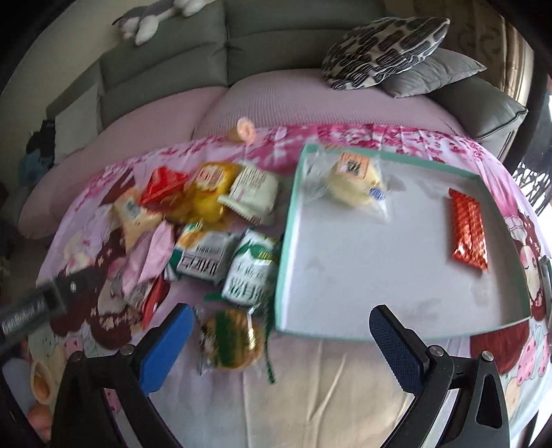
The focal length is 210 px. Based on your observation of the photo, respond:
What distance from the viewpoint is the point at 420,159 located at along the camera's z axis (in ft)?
0.753

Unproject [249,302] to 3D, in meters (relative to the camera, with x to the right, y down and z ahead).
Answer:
(-0.023, 0.045, 0.157)

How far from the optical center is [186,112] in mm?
522

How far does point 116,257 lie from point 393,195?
0.372m

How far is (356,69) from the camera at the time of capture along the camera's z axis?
37.2 centimetres

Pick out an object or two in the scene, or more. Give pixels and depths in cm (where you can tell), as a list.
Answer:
- wrapped yellow bun (351,181): 19.9 cm
- patterned pillow (386,45)
- red foil bar (469,228)
- teal-rimmed white tray (288,241): 18.6 cm
- round green-wrapped snack (231,339): 14.0 cm
- small pink-wrapped sweet (246,129): 32.3 cm

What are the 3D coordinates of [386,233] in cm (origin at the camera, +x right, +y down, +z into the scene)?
(11.3, -1.0, 20.3)

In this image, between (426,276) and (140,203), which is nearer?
(426,276)

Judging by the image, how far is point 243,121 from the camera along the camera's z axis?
31.5 cm

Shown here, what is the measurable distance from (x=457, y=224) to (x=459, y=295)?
8.7cm

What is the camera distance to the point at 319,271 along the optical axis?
0.190m

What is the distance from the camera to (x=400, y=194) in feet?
0.761

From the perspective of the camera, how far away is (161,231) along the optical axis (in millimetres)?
147

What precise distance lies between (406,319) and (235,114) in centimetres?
49.2

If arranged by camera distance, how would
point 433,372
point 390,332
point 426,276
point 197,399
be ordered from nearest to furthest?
point 433,372 < point 390,332 < point 197,399 < point 426,276

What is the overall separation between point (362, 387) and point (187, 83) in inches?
43.01

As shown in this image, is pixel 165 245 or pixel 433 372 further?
pixel 165 245

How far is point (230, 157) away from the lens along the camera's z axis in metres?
0.308
